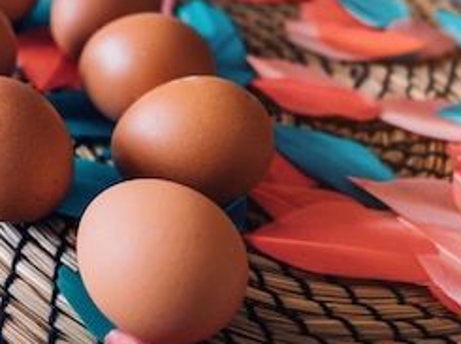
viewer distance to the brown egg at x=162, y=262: 30 centimetres
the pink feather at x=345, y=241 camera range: 36 centimetres
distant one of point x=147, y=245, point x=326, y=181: point x=326, y=181
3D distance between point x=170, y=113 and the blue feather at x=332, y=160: 8 centimetres
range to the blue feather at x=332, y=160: 40 centimetres
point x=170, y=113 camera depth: 35 centimetres
